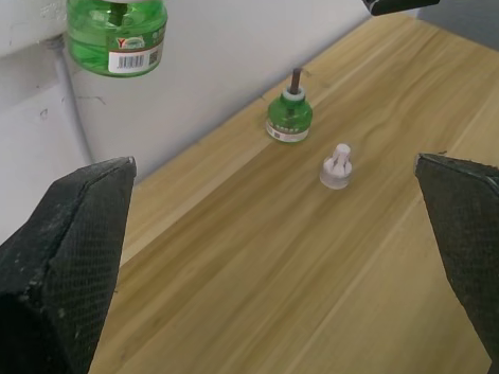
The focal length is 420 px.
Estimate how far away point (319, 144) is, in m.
0.406
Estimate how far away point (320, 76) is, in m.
0.484
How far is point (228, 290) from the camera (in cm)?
29.7
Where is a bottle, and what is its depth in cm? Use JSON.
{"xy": [114, 37], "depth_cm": 17.4}
